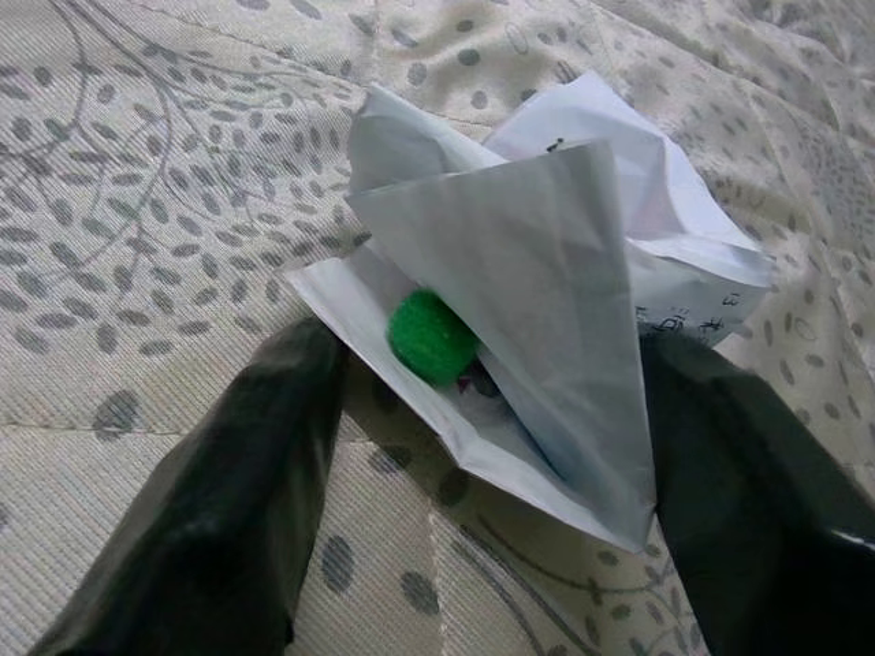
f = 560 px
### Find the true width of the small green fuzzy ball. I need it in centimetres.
1.7 cm

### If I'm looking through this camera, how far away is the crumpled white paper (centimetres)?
8.1 cm

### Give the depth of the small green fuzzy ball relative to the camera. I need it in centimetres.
10.0 cm

